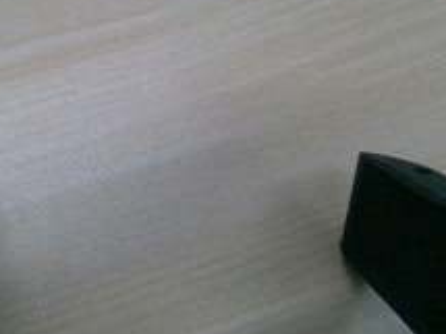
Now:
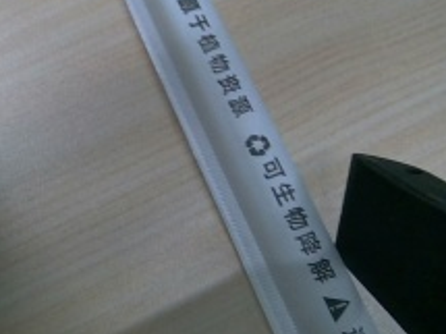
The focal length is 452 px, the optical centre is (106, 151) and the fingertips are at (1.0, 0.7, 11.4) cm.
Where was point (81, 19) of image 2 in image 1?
[438, 29]
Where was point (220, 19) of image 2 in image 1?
out of view
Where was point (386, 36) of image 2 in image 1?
out of view
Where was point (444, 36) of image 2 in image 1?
out of view
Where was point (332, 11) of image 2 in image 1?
out of view
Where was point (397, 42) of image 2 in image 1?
out of view
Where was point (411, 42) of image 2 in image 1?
out of view
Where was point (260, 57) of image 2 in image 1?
out of view
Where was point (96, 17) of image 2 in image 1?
out of view
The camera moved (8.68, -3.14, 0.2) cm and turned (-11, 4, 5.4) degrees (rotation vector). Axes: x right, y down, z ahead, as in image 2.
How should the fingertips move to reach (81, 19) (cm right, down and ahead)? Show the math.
In image 1: (438, 29)
Lens distortion: small
With the camera's turn undone = (438, 29) rotated by (11, -4, -5.4) degrees = (398, -93)
Parallax in x = 398 - 81 = 317 px
Pixels from centre = 398 - 106 = 292 px
Depth = (focal length * move right - pixels from centre * move ahead) / parallax = (452 * 8.68 - 292 * 0.2) / 317 = (3923.36 - 58.4) / 317 = 3864.96 / 317 = 12.2 cm
Right of the camera = (x - centre x) * depth / focal length = (81 - 106) * 12.2 / 452 = -0.7 cm
Down from the camera = (y - centre y) * depth / focal length = (19 - 151) * 12.2 / 452 = -3.6 cm
From the fingertips = (right, down, depth) - fingertips = (-0.7, -3.6, 12.2) - (1.0, 0.7, 11.4) = (-1.7, -4.3, 0.8) cm
Between the fingers? no
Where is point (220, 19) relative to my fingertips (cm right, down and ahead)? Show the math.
In image 1: out of view, so can't triangulate
Depth: about 12.0 cm
Right of the camera = (x - centre x) * depth / focal length = (220 - 106) * 12.0 / 452 = 3.0 cm
Down from the camera = (y - centre y) * depth / focal length = (19 - 151) * 12.0 / 452 = -3.5 cm
From the fingertips = (right, down, depth) - fingertips = (3.0, -3.5, 12.0) - (1.0, 0.7, 11.4) = (2.0, -4.2, 0.6) cm
Between the fingers? no
